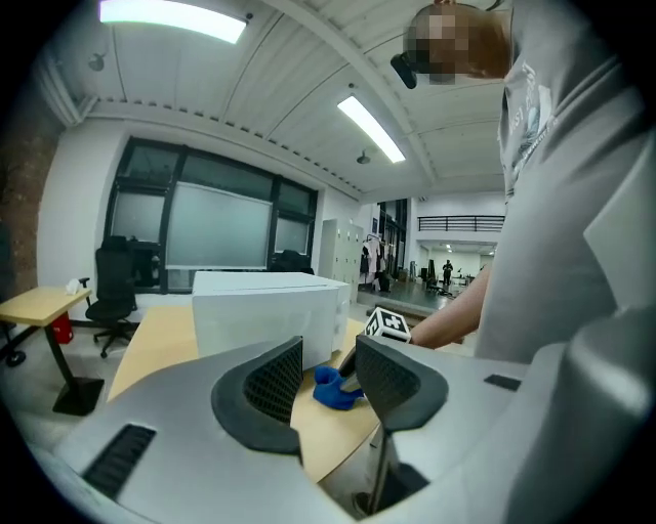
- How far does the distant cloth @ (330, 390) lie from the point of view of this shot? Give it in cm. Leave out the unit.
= 28
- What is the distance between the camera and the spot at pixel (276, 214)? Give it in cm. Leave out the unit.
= 276
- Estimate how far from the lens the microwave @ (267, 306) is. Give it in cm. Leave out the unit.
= 32
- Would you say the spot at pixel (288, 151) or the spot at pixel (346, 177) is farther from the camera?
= spot at pixel (346, 177)
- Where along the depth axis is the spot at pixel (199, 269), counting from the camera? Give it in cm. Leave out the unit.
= 199
